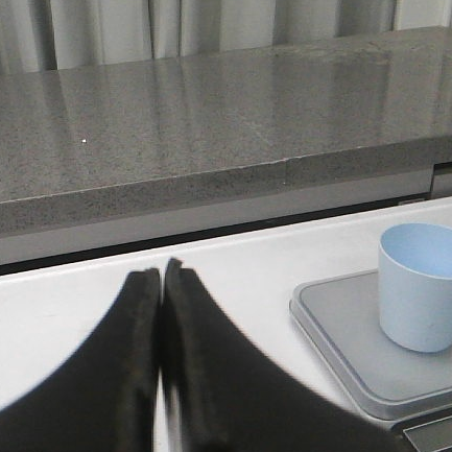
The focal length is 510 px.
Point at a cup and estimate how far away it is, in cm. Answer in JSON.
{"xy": [432, 265], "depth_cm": 42.2}
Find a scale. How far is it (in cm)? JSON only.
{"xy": [434, 398], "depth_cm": 38.0}
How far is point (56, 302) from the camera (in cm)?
55.3
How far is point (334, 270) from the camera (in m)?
0.572
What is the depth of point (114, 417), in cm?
6.2
